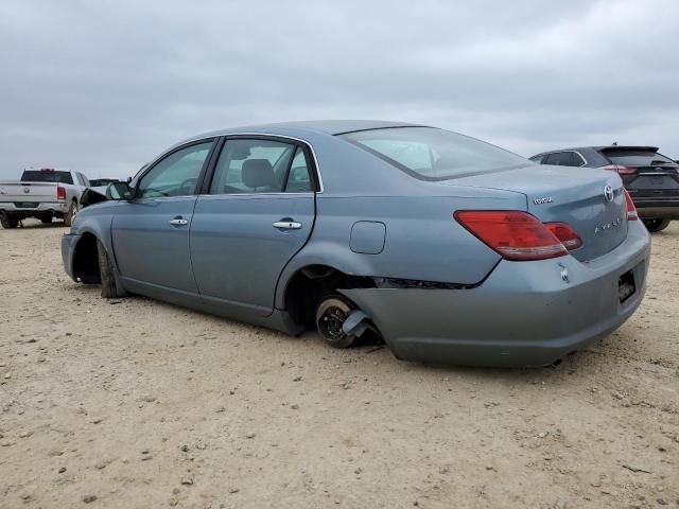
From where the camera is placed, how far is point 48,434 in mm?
2627

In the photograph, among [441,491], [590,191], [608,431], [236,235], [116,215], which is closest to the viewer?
[441,491]

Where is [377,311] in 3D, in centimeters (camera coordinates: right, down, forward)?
(20, 30, 303)

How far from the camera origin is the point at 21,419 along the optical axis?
110 inches

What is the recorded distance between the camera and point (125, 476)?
225 cm

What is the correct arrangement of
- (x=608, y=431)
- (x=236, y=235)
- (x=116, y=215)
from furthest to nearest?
(x=116, y=215) → (x=236, y=235) → (x=608, y=431)

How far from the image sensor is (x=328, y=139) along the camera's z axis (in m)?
3.46

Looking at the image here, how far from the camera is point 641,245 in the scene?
3.26 m

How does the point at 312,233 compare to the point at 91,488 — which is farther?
the point at 312,233

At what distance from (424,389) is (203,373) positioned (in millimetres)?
1288

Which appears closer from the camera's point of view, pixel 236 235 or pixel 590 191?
pixel 590 191

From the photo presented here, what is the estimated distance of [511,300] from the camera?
2627mm

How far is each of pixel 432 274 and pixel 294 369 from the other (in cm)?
106

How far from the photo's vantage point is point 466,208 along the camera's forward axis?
9.02 feet

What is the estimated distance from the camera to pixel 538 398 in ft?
9.11

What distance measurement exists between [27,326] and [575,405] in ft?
12.9

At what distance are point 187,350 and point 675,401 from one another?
9.12 ft

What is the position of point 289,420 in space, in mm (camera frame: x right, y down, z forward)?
(-237, 780, 2703)

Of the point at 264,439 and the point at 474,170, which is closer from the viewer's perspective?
the point at 264,439

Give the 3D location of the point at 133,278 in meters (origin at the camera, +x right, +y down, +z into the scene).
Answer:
(-1.77, 0.20, 4.94)

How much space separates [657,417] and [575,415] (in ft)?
1.15

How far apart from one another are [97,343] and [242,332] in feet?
3.24

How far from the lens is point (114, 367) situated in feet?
11.4
